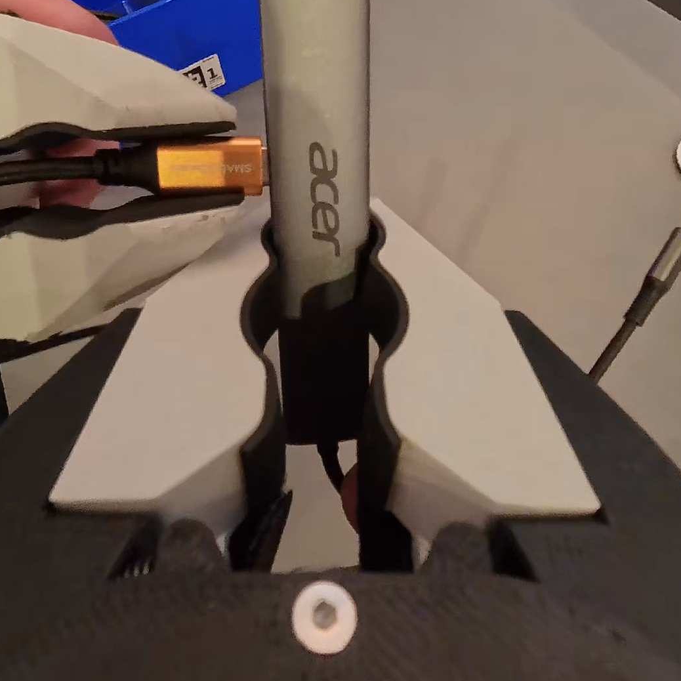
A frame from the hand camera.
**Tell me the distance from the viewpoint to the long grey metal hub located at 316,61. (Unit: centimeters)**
Roughly 9.2 cm.

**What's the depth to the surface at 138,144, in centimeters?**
Roughly 9.9 cm.

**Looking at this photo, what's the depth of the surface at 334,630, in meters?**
Roughly 0.057 m.

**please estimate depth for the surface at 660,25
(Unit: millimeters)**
Roughly 406 mm.

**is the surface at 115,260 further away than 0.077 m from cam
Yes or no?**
Yes.

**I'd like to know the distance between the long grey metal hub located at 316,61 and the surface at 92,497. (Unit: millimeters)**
Roughly 80 mm.

